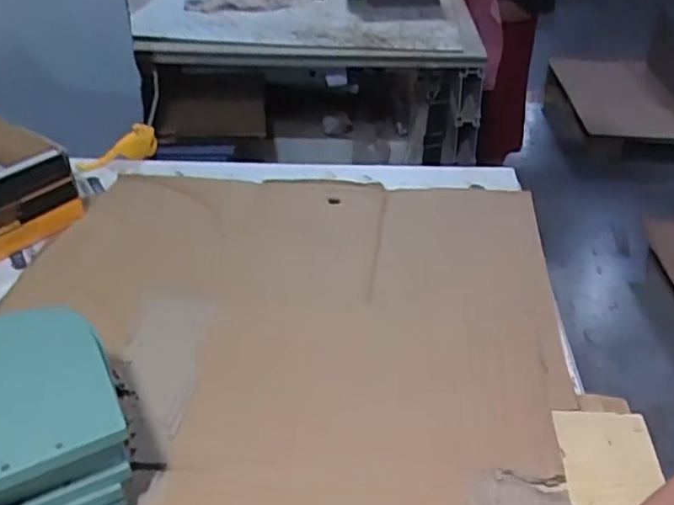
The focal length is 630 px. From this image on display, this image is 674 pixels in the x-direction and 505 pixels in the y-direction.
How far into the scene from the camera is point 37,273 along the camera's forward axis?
0.831 meters

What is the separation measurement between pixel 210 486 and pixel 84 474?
10.5cm

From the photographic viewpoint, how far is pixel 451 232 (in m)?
0.921

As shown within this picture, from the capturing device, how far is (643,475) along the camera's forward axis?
529mm

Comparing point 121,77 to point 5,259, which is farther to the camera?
point 121,77

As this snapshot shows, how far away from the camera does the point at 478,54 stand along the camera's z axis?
1278 millimetres

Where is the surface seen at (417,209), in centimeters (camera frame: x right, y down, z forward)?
(12.1, -6.3, 92.9)

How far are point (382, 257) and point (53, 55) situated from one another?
73.4 centimetres

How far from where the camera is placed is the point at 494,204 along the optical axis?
35.27 inches

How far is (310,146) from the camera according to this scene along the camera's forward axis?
6.091 feet

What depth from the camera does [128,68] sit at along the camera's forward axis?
4.192ft

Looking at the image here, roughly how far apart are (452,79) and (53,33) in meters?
0.758

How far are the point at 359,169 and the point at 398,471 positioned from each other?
20.85 inches

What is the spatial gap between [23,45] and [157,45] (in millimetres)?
284

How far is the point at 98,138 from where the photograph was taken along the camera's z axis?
134.1cm

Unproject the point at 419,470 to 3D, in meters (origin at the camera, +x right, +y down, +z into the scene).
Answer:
(0.075, 0.196, 0.559)

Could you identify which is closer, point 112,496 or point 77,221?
point 112,496

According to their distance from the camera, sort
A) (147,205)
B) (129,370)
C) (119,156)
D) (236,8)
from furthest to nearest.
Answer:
(236,8), (119,156), (147,205), (129,370)

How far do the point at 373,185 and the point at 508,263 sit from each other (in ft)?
0.766

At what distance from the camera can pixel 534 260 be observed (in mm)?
918

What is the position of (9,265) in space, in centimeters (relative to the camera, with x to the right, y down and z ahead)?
(-39.8, 1.7, 84.5)

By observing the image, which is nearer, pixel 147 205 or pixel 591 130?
pixel 147 205

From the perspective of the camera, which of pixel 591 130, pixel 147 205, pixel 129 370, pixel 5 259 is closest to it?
pixel 129 370
